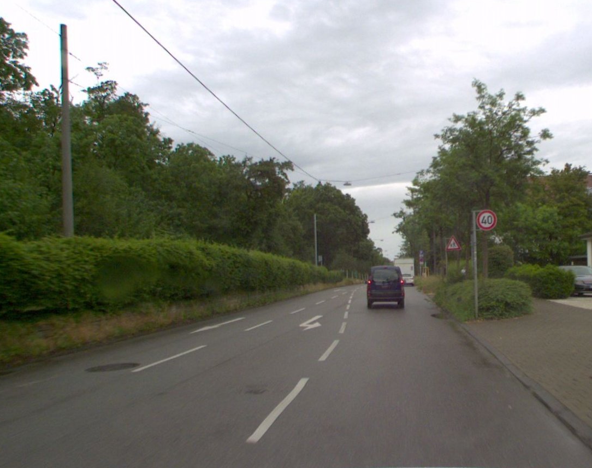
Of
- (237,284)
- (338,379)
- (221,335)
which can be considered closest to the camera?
(338,379)

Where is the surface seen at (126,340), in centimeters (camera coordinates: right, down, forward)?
(-406, 268, 1437)

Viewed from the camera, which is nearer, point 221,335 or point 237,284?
point 221,335

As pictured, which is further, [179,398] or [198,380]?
[198,380]

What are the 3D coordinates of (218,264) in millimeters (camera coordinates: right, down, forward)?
(-2913, 1293, 22753)

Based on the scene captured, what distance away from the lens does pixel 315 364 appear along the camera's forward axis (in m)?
8.76

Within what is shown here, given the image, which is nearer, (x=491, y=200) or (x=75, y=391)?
(x=75, y=391)

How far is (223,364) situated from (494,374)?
4611mm

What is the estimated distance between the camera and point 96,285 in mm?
15226

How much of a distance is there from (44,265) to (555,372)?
10659 mm

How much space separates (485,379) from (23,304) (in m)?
9.90

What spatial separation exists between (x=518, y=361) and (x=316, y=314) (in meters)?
12.4

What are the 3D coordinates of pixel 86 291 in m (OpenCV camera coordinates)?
(-5.02, 1.47, 14.60)

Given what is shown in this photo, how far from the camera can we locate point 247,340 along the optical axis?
41.6 feet

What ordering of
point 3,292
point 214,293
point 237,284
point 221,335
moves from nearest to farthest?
point 3,292
point 221,335
point 214,293
point 237,284

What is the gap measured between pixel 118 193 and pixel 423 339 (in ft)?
93.8

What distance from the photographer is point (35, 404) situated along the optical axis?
23.3ft

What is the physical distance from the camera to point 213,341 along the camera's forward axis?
12.7 meters

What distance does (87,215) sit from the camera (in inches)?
1138

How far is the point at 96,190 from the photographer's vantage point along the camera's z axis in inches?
1161

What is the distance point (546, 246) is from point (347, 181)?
626 inches

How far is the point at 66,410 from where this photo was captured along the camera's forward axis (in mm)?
6716

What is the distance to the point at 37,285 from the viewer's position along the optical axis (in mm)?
12568
